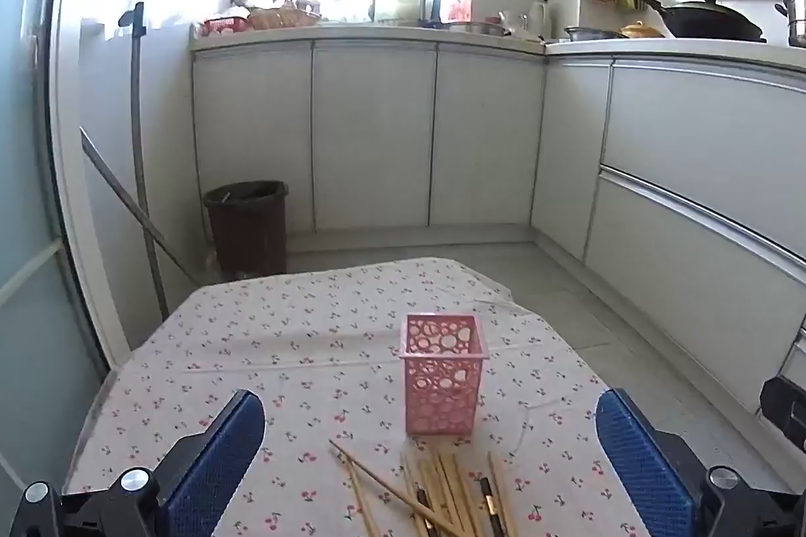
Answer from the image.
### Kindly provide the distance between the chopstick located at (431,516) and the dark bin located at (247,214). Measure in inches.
My estimate is 37.5 inches.

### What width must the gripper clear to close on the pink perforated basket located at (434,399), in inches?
Just about 2.7 inches.

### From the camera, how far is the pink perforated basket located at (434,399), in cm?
The pink perforated basket located at (434,399) sits about 37.4 centimetres away.

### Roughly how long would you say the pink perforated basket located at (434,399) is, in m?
It comes to about 0.121 metres.

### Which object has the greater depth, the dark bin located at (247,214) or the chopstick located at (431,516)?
The dark bin, it's more distant.

